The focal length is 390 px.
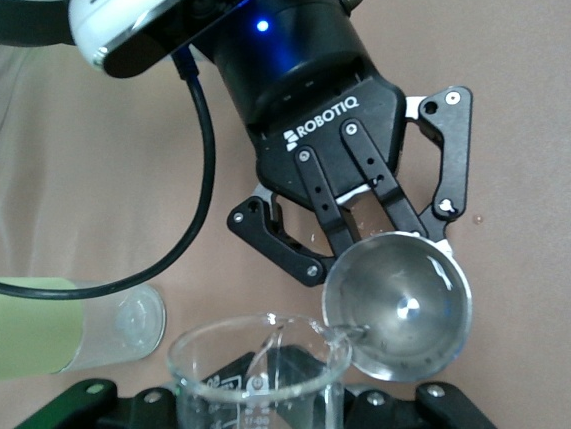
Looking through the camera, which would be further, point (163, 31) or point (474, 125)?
point (474, 125)

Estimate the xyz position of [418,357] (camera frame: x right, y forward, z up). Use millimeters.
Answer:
(41, 117, -44)

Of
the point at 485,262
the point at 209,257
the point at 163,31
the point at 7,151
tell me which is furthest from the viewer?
the point at 7,151

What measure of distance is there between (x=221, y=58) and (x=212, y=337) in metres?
0.114

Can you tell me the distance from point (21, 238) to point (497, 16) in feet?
1.901

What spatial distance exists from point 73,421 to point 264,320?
0.069m

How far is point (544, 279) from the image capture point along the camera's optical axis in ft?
0.768

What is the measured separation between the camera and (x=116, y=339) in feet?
1.079

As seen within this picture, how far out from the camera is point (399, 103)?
15.3 cm

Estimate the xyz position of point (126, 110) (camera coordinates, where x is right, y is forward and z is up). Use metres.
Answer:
(-0.185, 0.461, 0.121)

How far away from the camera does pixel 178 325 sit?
366 millimetres

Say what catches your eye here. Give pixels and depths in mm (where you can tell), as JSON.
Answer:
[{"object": "clear glass beaker", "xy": [254, 381]}, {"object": "jigger", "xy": [399, 305], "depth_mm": 125}]

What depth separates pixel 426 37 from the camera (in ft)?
0.988

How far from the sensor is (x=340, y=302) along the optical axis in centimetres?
12.8

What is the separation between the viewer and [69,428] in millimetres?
92

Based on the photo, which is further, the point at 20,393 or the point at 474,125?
the point at 20,393

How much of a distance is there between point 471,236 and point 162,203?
293 millimetres

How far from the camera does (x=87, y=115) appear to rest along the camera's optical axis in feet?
1.625
